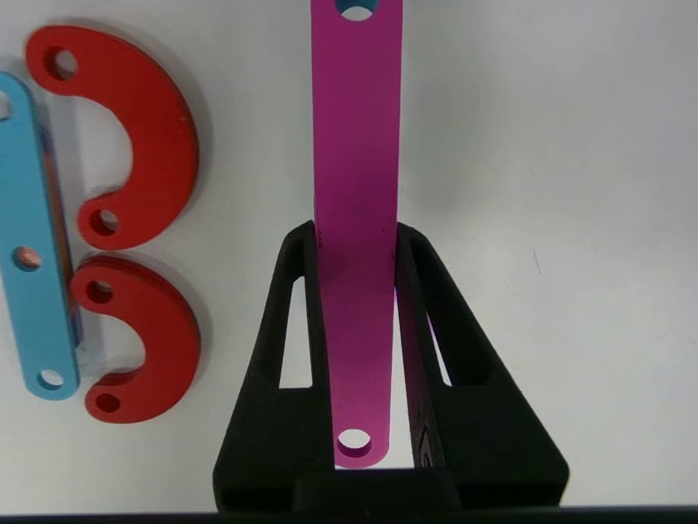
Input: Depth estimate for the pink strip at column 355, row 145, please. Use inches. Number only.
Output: 4.4
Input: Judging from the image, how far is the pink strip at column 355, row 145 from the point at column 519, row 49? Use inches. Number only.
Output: 3.0
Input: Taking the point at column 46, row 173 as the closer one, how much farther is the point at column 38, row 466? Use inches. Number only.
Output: 2.3
